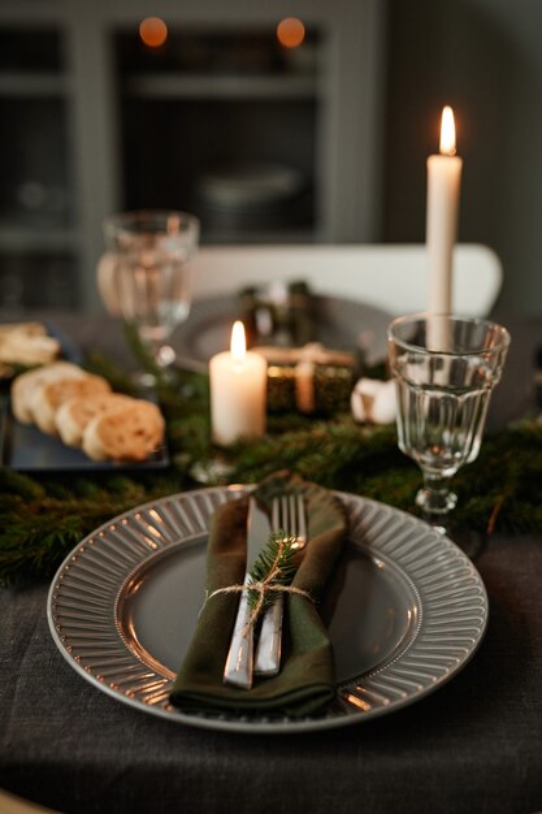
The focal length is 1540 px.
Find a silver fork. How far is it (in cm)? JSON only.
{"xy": [274, 613], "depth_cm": 97.2}
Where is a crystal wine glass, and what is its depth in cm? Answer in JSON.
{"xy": [442, 397], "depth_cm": 111.4}
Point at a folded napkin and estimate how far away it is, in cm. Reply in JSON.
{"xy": [298, 620], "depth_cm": 96.4}
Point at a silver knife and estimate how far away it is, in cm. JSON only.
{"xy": [243, 613], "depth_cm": 97.2}
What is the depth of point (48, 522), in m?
1.114
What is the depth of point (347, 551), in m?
1.088
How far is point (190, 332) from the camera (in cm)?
153.6
